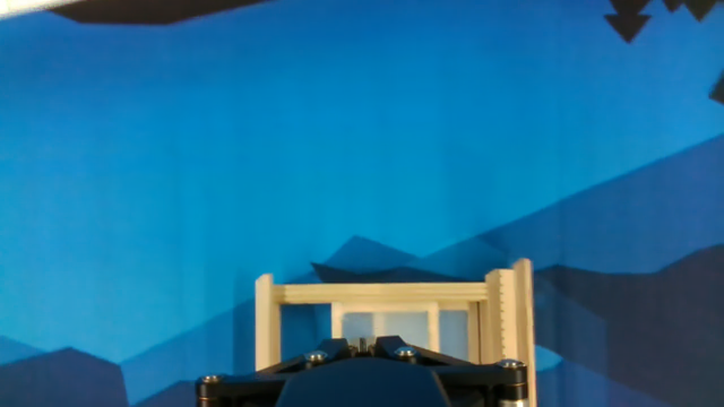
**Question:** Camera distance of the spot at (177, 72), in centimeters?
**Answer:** 29.0 cm

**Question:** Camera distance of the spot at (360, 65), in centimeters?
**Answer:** 29.2 cm

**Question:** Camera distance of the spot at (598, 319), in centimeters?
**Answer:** 29.4 cm

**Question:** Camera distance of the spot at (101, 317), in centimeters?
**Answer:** 28.7 cm

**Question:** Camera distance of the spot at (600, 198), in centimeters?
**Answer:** 29.5 cm

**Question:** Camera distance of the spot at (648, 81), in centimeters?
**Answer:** 29.7 cm

